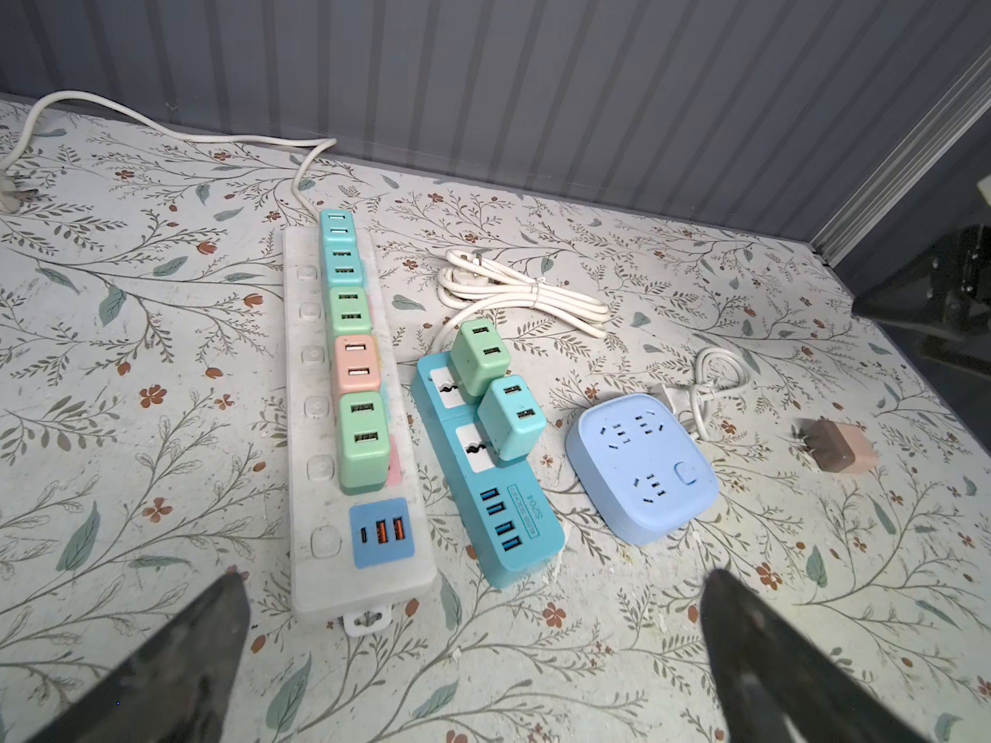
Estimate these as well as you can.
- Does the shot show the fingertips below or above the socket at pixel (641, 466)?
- In the shot, the fingertips are below the socket at pixel (641, 466).
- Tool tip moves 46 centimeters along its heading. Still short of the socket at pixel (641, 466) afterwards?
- No.
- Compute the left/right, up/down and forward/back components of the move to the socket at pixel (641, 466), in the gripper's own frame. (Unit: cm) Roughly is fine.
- The gripper should go 13 centimeters right, 15 centimeters down and 20 centimeters forward.
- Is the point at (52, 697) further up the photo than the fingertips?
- No.
